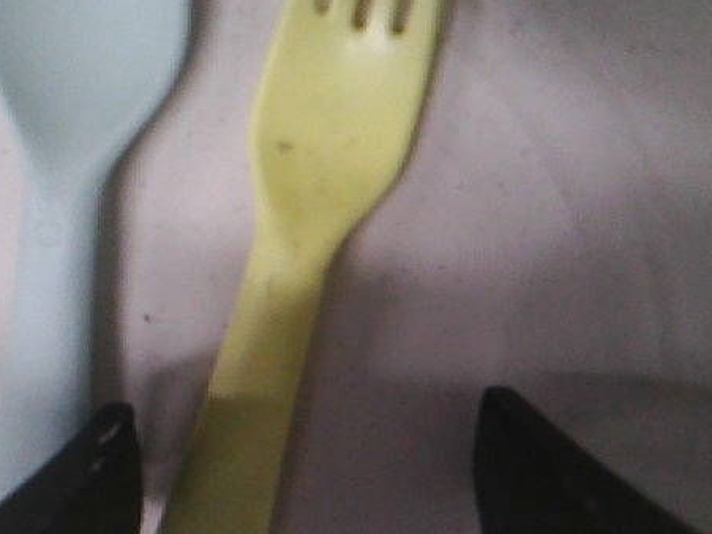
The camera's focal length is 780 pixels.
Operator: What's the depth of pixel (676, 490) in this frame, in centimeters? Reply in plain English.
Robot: In camera coordinates, pixel (676, 490) has a depth of 12.0 cm.
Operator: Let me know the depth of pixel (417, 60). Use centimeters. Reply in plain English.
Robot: The distance between the lens and pixel (417, 60) is 11.5 cm.
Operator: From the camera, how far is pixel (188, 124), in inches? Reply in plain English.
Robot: The camera is separated from pixel (188, 124) by 4.8 in.
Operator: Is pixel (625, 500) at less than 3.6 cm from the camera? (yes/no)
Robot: No.
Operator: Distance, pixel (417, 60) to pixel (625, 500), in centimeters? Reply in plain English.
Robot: The segment joining pixel (417, 60) and pixel (625, 500) has a length of 6.5 cm.
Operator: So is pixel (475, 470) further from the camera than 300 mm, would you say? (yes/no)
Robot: No.
